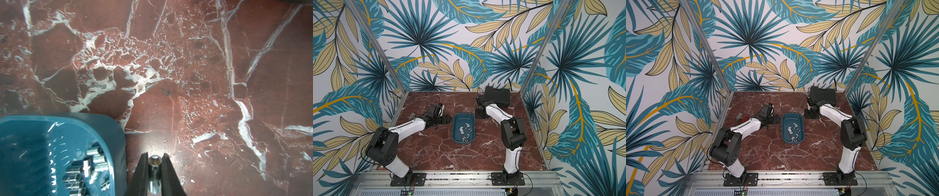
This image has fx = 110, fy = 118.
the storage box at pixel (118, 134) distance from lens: 151 millimeters
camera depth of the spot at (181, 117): 164 millimeters
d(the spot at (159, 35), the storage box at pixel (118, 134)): 142 millimeters
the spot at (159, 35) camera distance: 159 millimeters
